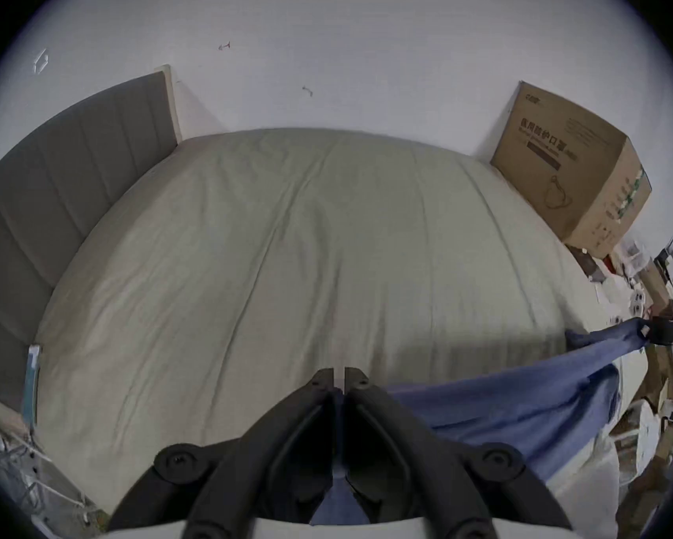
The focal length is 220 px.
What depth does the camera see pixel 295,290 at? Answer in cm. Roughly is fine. Approx. 30 centimetres.
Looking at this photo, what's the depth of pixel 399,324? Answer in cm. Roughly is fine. Approx. 28 centimetres.
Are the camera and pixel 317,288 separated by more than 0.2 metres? Yep.
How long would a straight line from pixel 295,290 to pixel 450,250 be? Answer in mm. Approx. 289 millimetres.
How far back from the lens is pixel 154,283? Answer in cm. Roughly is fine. Approx. 28 centimetres.
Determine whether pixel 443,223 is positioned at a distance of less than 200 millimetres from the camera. Nope.
